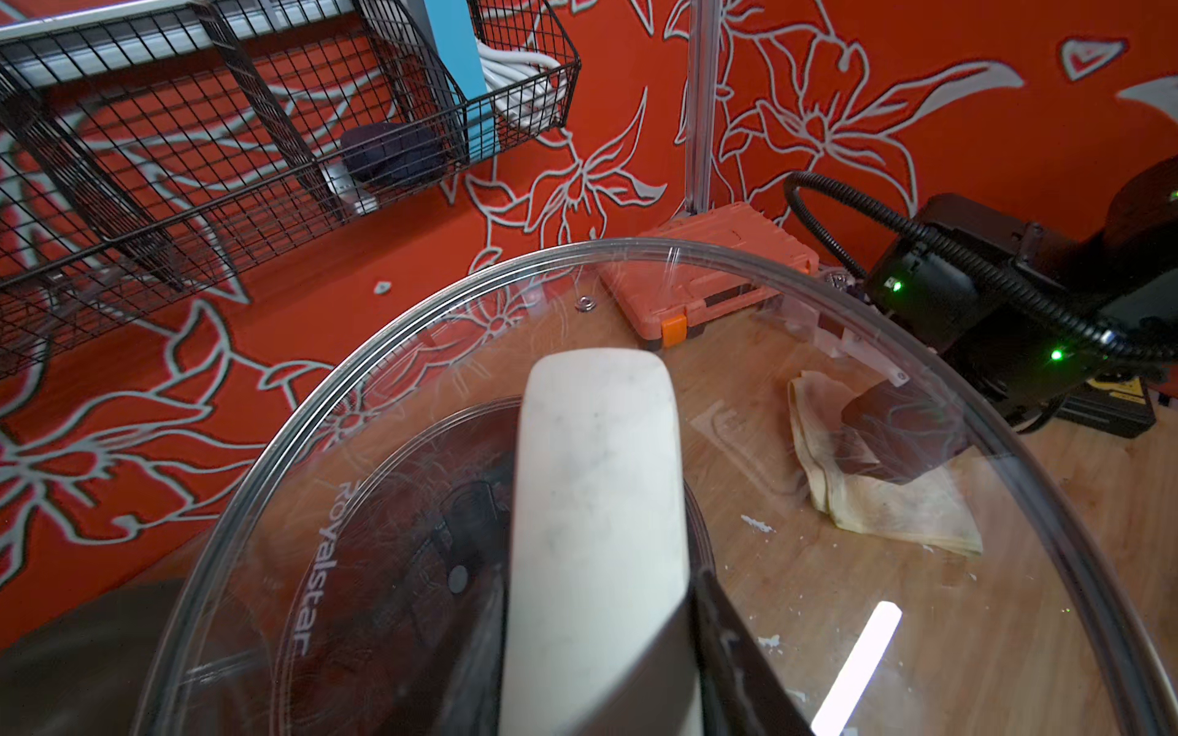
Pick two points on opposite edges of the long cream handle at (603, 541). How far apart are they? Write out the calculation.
Physical span ≈ 3.7 cm
Opposite edges: (510, 541), (686, 541)
Apparent span = 686 - 510 = 176 px
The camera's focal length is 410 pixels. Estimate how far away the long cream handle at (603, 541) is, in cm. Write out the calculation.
Distance from the camera = focal length × physical span / apparent span = 410 × 3.7 / 176 = 8.6 cm
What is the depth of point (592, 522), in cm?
8.9
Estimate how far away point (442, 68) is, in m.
0.316
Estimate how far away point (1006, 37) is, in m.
0.425
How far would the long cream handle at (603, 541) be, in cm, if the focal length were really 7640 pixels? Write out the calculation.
Distance from the camera = focal length × physical span / apparent span = 7640 × 3.7 / 176 = 160.6 cm
